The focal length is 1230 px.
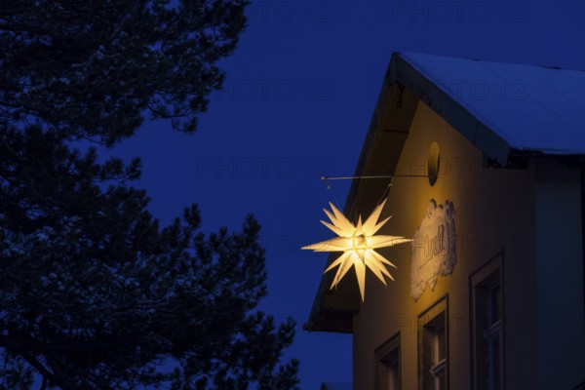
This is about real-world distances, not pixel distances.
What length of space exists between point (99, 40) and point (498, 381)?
8699 millimetres

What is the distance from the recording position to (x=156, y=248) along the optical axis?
59.9 feet

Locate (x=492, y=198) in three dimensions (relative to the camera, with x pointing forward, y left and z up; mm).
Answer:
(11180, -1817, -31)

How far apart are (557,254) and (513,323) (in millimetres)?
810

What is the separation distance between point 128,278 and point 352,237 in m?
5.05

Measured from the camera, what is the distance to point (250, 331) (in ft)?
59.8

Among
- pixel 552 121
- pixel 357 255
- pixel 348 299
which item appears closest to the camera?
pixel 552 121

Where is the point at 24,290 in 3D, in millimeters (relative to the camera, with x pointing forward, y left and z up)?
(15391, 3341, -1187)

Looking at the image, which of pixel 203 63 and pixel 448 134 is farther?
pixel 203 63

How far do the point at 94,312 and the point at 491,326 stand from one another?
6.91 m

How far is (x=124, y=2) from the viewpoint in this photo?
1764cm

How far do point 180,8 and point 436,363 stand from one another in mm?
7920

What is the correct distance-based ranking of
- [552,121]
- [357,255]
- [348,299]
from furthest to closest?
1. [348,299]
2. [357,255]
3. [552,121]

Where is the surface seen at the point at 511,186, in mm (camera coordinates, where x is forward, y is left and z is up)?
(10617, -1885, 71)

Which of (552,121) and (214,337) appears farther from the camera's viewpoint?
(214,337)

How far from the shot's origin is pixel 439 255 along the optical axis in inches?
496

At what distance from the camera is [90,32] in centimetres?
1739

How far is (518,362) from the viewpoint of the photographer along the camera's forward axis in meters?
10.1

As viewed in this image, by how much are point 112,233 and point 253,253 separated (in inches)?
82.3

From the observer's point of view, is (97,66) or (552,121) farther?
(97,66)

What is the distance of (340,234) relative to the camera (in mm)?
12688

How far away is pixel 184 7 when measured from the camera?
1861 centimetres

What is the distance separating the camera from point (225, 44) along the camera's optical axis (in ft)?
63.1
